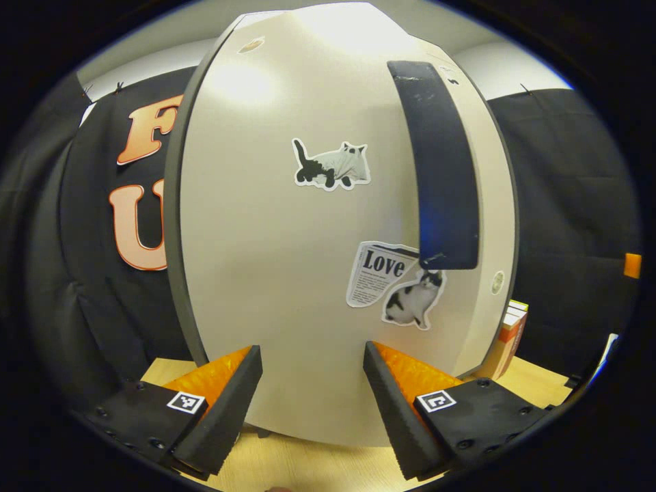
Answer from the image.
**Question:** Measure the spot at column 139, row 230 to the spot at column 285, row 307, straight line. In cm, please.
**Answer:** 61.1cm

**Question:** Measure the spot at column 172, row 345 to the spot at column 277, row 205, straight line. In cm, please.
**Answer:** 76.5cm

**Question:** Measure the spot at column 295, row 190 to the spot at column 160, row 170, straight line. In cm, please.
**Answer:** 60.3cm

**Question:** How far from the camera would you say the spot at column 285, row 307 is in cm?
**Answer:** 15.1cm

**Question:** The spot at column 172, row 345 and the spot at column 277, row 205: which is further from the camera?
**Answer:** The spot at column 172, row 345

